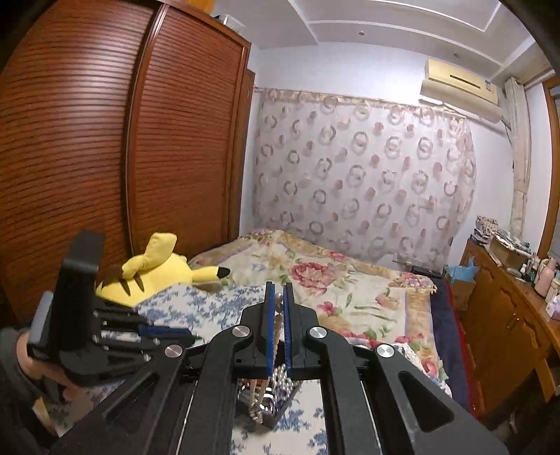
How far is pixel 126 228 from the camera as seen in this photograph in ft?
2.64

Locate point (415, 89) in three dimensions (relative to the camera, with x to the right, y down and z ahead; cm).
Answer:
(130.5, -139.9, 137.5)

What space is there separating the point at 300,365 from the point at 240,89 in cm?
149.7

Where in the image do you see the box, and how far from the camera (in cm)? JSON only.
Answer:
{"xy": [269, 419], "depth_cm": 19.8}

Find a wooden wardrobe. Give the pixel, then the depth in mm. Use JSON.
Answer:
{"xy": [105, 140], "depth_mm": 587}

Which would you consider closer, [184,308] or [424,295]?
[184,308]

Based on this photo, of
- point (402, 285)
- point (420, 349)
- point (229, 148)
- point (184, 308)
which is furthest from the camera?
point (229, 148)

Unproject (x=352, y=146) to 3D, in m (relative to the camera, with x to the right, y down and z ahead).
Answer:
(0.703, -0.852, 1.834)

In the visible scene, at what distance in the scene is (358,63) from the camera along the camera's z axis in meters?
1.54

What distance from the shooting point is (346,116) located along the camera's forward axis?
1772mm

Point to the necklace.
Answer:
(277, 317)

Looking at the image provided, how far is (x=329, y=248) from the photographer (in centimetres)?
220.6

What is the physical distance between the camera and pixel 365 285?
3.715 ft

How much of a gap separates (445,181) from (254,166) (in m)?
2.00

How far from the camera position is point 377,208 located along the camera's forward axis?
188.8 cm

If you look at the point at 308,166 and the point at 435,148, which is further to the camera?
the point at 308,166

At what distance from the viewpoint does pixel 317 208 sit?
2153 millimetres

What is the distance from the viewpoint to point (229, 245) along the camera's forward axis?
134.9 centimetres

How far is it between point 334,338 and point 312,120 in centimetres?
222.0

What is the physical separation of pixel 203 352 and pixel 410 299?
1228 millimetres
